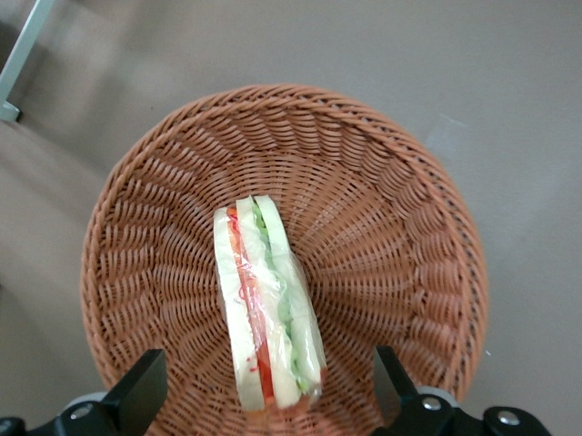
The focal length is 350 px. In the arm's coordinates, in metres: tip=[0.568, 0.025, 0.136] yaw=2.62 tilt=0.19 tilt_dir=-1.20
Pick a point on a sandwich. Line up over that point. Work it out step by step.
Sandwich: pixel (263, 301)
Spot straight below the gripper: (283, 309)
Gap right in the image ~ -0.013 m
Gap up in the image ~ 0.004 m
Image right, in the arm's axes = (cos(yaw), sin(yaw)) = (cos(2.62), sin(2.62)) = (-0.867, 0.498)
Image up, in the arm's axes = (-sin(yaw), cos(yaw)) = (-0.498, -0.867)
Move = gap right * image right + gap up * image up = -0.013 * (-0.867, 0.498) + 0.004 * (-0.498, -0.867) = (0.009, -0.010) m
Target = tip + move = (0.568, 0.025) + (0.009, -0.010) = (0.577, 0.015) m
Length of the move = sqrt(0.009**2 + (-0.010)**2) = 0.013 m
Already lined up (within 0.02 m)? 0.013 < 0.02, so yes
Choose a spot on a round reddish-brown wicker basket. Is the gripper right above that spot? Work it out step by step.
Round reddish-brown wicker basket: pixel (392, 201)
Spot straight below the gripper: (283, 309)
Gap right in the image ~ 0.071 m
Gap up in the image ~ 0.063 m
Image right, in the arm's axes = (cos(yaw), sin(yaw)) = (cos(2.62), sin(2.62)) = (-0.867, 0.498)
Image up, in the arm's axes = (-sin(yaw), cos(yaw)) = (-0.498, -0.867)
Move = gap right * image right + gap up * image up = 0.071 * (-0.867, 0.498) + 0.063 * (-0.498, -0.867) = (-0.093, -0.019) m
Target = tip + move = (0.568, 0.025) + (-0.093, -0.019) = (0.475, 0.006) m
Length of the move = sqrt((-0.093)**2 + (-0.019)**2) = 0.095 m
Lined up (within 0.02 m)? 0.095 >= 0.02, so no
